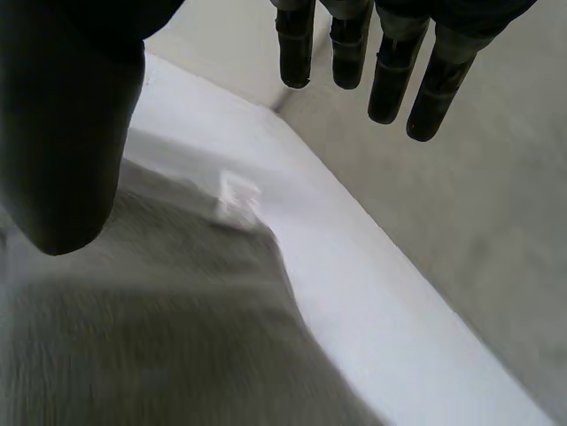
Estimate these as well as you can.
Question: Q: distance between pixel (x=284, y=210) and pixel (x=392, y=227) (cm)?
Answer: Estimated: 30.3 cm.

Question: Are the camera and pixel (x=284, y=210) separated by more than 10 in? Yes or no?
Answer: yes

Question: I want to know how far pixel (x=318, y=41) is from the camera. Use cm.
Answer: I'd estimate 86.1 cm.

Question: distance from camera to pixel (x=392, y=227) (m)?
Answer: 0.700 m from the camera.

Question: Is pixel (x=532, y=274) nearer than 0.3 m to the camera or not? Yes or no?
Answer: no

